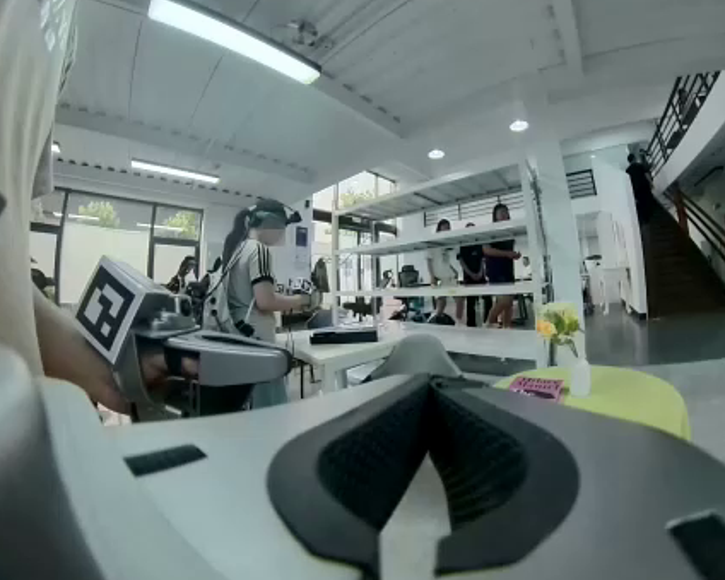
Give the depth of the flowers @ (559, 322) relative to the camera. Use m. 0.61 m
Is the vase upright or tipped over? The vase is standing upright.
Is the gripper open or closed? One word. Closed
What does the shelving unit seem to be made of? It seems to be made of white-painted metal.
